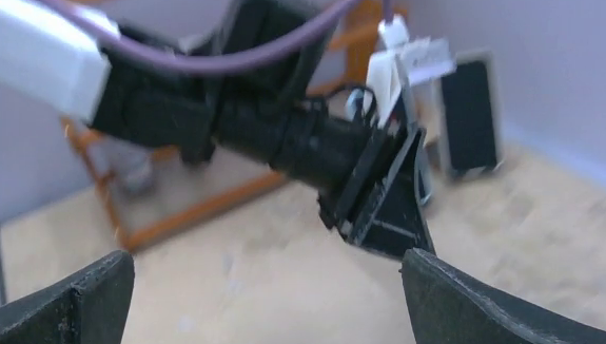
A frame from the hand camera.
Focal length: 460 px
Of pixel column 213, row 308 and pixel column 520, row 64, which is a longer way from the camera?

pixel column 520, row 64

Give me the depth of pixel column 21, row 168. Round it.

67cm

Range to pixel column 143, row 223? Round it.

62cm

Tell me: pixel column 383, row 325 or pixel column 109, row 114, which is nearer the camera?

pixel column 109, row 114

